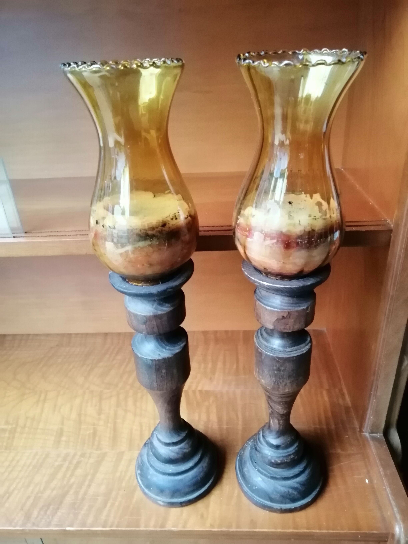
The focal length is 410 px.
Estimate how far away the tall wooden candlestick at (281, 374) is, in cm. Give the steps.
Endpoints: (286, 279), (278, 512)
Physical span ≈ 26.3 cm
Span in pixels = √((286 - 278)² + (512 - 279)²) = 233 px
Depth = focal length × physical span / span in pixels = 410 × 26.3 / 233 = 46.3 cm
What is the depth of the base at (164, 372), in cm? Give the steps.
Endpoints: (153, 281), (182, 506)
Physical span ≈ 26.4 cm
Span in pixels = √((182 - 153)² + (506 - 281)²) = 227 px
Depth = focal length × physical span / span in pixels = 410 × 26.4 / 227 = 47.7 cm
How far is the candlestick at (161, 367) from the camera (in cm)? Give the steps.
Endpoints: (153, 280), (182, 505)
Physical span ≈ 26.5 cm
Span in pixels = √((182 - 153)² + (505 - 280)²) = 227 px
Depth = focal length × physical span / span in pixels = 410 × 26.5 / 227 = 47.9 cm
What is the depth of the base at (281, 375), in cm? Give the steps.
Endpoints: (284, 280), (278, 512)
Physical span ≈ 26.2 cm
Span in pixels = √((284 - 278)² + (512 - 280)²) = 232 px
Depth = focal length × physical span / span in pixels = 410 × 26.2 / 232 = 46.3 cm
